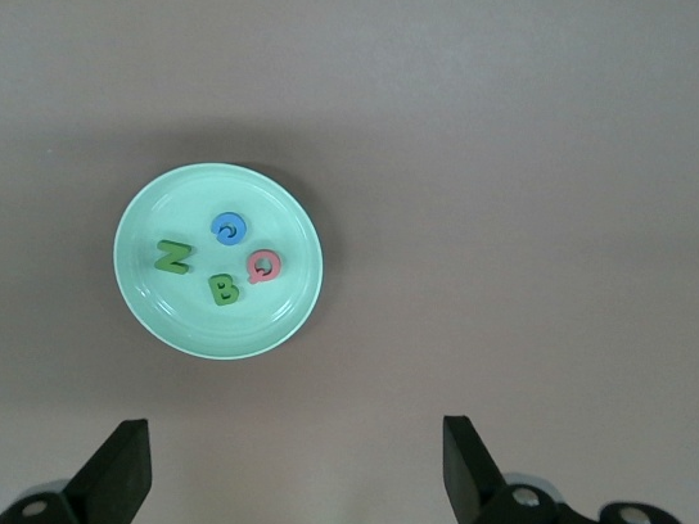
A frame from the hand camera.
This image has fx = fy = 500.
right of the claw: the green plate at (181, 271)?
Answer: no
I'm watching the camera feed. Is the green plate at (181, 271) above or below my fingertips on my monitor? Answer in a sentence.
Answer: In the picture, the green plate at (181, 271) is above the fingertips.
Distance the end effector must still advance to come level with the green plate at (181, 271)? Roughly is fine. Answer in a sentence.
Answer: Projected onto the approach axis, the distance from the fingertips to the green plate at (181, 271) comes to 13 in.
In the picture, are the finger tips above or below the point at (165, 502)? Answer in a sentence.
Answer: In the picture, the finger tips are above the point at (165, 502).
